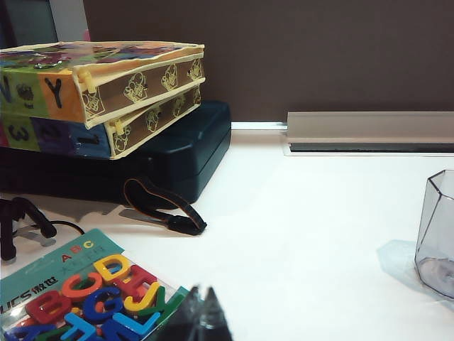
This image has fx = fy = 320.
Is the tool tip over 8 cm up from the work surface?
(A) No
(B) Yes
(B)
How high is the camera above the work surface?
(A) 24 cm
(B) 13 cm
(A)
